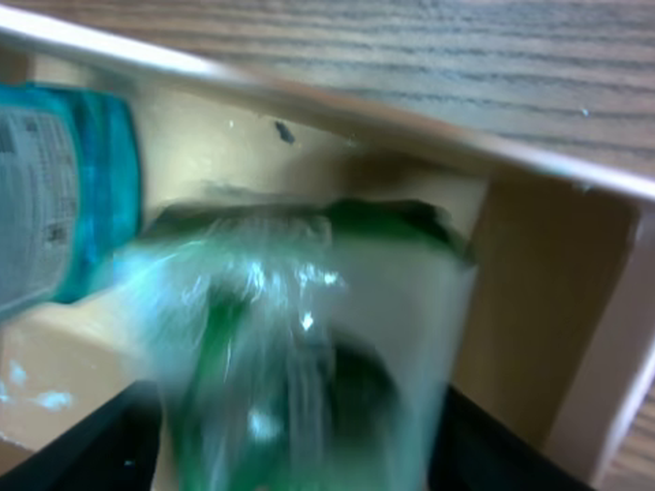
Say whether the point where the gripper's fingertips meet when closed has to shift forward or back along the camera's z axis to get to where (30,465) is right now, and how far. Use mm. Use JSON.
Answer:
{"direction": "back", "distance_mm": 38}

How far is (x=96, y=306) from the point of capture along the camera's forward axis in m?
0.18

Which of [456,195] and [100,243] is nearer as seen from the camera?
[100,243]

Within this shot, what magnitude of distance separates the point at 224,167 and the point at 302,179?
0.100 feet

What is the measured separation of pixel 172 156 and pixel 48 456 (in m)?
0.13

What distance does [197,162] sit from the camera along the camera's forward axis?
16.8cm

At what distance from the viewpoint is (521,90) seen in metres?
0.16

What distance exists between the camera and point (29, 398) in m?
0.20

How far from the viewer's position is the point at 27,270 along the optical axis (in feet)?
0.38

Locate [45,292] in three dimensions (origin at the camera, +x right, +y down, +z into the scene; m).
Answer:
(-0.085, 0.014, 0.126)

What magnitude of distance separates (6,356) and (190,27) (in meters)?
0.17

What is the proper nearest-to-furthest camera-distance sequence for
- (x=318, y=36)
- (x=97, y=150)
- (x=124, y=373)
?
1. (x=97, y=150)
2. (x=318, y=36)
3. (x=124, y=373)

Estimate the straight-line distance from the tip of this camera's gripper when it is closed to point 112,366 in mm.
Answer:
129

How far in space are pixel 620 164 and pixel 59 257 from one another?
187 mm

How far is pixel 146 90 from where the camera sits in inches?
6.44

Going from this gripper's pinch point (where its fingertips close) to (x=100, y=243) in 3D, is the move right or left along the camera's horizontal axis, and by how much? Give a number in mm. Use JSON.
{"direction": "left", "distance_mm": 68}

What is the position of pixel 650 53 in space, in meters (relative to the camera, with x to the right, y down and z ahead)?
(0.104, -0.062, 0.154)

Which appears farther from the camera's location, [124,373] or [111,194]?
[124,373]

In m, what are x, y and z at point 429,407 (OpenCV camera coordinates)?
(0.018, 0.030, 0.083)

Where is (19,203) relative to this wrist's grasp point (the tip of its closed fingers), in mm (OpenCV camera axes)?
(-71, -45, 14)

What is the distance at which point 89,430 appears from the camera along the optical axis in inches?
2.62

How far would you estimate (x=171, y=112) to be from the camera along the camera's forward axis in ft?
0.54

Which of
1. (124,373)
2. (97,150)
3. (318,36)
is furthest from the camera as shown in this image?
(124,373)

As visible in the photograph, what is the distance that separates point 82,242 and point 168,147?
0.170 ft

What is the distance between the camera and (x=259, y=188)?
169mm

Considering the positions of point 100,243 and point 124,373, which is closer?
point 100,243

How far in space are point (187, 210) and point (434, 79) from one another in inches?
4.07
